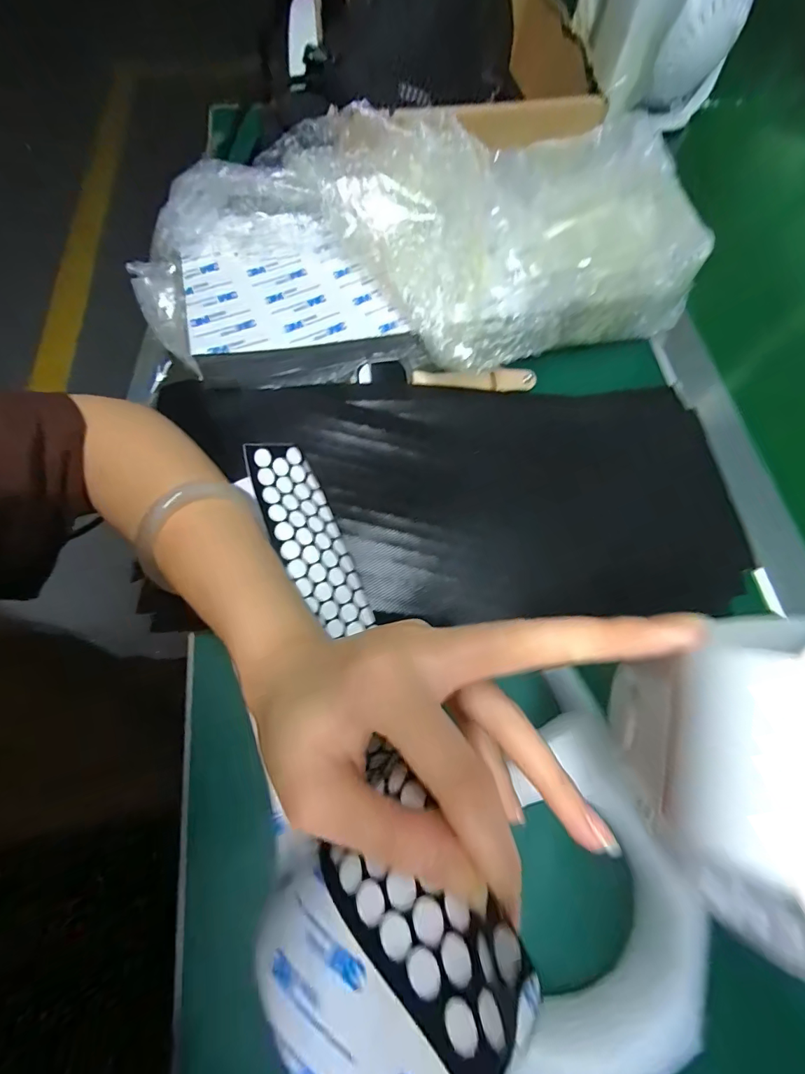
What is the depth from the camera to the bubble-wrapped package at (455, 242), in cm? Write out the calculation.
Edge pixels: (126, 267), (708, 227)
Real size across the line of sight ≈ 40.4 cm
Size in pixels = sqrt((708 - 126)^2 + (267 - 227)^2) = 583 px
Focal length ≈ 440 px
Depth = focal length * real size / size in pixels = 440 * 40.4 / 583 = 30.5 cm
